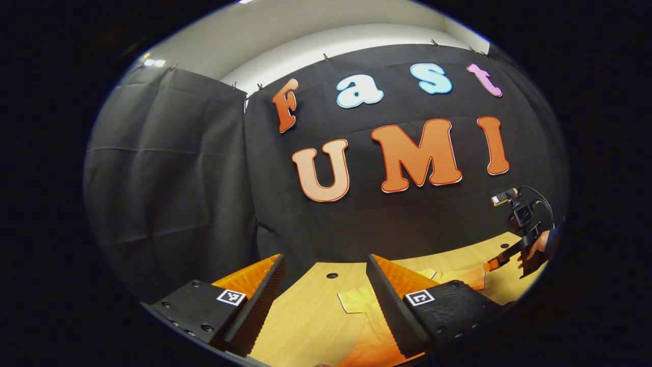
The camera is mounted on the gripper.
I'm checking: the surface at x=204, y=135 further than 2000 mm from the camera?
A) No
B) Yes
A
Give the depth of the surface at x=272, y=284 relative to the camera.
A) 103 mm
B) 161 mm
A
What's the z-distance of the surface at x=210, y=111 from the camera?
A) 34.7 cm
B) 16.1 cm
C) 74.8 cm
C
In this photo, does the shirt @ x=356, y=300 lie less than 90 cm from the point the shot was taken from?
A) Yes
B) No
A
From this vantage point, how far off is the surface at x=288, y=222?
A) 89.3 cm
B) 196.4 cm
A
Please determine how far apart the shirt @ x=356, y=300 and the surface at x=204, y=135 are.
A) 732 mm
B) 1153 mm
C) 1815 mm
B
